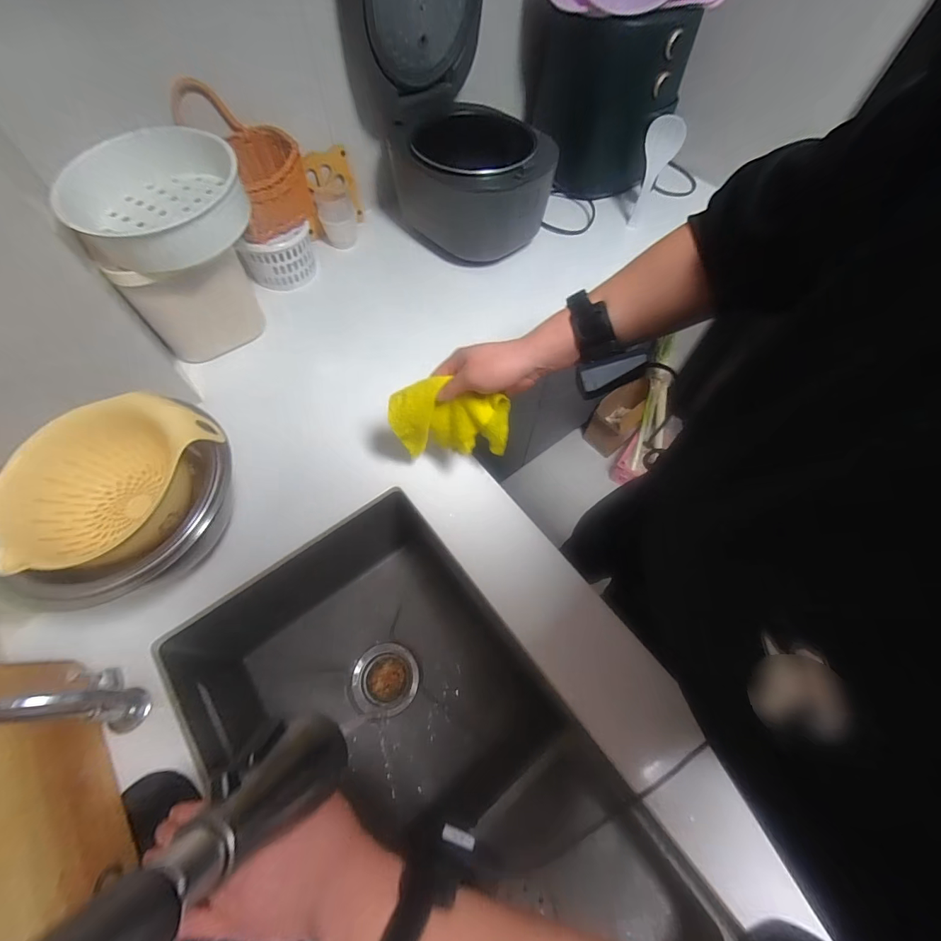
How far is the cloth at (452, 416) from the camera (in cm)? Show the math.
Edges: (387, 418), (510, 414)
Real size ≈ 15.7 cm
Apparent size = √((510 − 387)² + (418 − 414)²) = 123 px
Focal length ≈ 410 px
Depth = focal length × real size / apparent size = 410 × 15.7 / 123 = 52.3 cm
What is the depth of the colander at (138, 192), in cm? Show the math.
Edges: (49, 201), (248, 201)
Real size ≈ 27.5 cm
Apparent size = 248 − 49 = 199 px
Depth = focal length × real size / apparent size = 410 × 27.5 / 199 = 56.7 cm
